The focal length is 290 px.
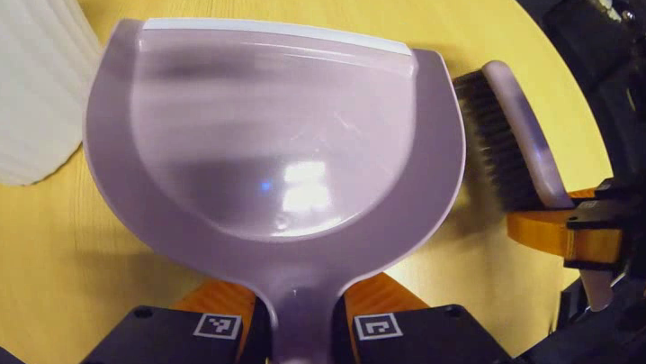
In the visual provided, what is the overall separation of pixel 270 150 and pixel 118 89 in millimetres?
97

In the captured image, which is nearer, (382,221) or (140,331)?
(140,331)

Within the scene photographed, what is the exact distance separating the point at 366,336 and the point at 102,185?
0.123 meters

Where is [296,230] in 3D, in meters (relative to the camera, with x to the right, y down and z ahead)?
(-0.014, 0.030, 0.153)

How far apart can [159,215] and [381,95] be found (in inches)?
5.86

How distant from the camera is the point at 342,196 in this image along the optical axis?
0.162 m

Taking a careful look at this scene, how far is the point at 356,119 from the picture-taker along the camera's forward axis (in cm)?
16.7

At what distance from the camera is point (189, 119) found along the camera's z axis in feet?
0.473

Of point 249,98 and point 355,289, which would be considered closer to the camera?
point 355,289

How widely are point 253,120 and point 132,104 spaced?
7.3 centimetres

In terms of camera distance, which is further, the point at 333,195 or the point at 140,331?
the point at 333,195

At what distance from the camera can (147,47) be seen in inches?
5.09

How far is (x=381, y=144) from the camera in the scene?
6.64 inches

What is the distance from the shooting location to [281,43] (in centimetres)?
14.8

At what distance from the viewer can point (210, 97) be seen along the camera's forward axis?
0.147m

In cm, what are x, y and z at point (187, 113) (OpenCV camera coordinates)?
(-7.6, -4.3, 14.4)

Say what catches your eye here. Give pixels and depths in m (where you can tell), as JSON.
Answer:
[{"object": "bench", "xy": [20, 254]}, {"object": "dustpan", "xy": [271, 129], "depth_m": 0.155}, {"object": "broom", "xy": [514, 139]}]

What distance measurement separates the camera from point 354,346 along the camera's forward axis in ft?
0.237
